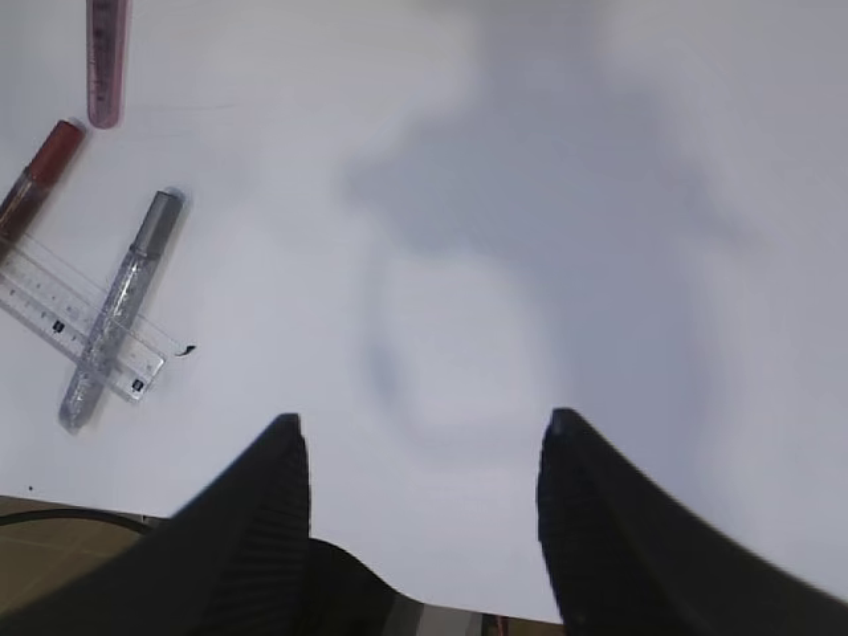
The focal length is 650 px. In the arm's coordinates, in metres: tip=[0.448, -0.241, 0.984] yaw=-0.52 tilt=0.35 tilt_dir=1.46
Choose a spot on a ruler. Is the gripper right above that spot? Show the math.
Ruler: pixel (57, 310)
Where the gripper would land: (470, 302)
Offset right in the image ≈ -0.206 m
Offset up in the image ≈ -0.006 m
Image right, in the arm's axes = (cos(yaw), sin(yaw)) = (cos(-0.52), sin(-0.52)) = (0.868, -0.497)
Image up, in the arm's axes = (-sin(yaw), cos(yaw)) = (0.497, 0.868)
Move = offset right × image right + offset up × image up = -0.206 × (0.868, -0.497) + (-0.006) × (0.497, 0.868) = (-0.182, 0.097) m
Target = tip + move = (0.448, -0.241) + (-0.182, 0.097) = (0.266, -0.144) m
Length of the move = √((-0.182)² + 0.097²) = 0.206 m
Lined up (within 0.02 m)? 0.206 ≥ 0.02, so no
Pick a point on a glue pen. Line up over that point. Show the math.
Glue pen: pixel (127, 290)
Where the gripper would land: (470, 302)
Offset right in the image ≈ -0.167 m
Offset up in the image ≈ 0.004 m
Image right, in the arm's axes = (cos(yaw), sin(yaw)) = (cos(-0.52), sin(-0.52)) = (0.868, -0.497)
Image up, in the arm's axes = (-sin(yaw), cos(yaw)) = (0.497, 0.868)
Move = offset right × image right + offset up × image up = -0.167 × (0.868, -0.497) + 0.004 × (0.497, 0.868) = (-0.143, 0.086) m
Target = tip + move = (0.448, -0.241) + (-0.143, 0.086) = (0.305, -0.155) m
Length of the move = √((-0.143)² + 0.086²) = 0.167 m
Already lined up (within 0.02 m)? 0.167 ≥ 0.02, so no
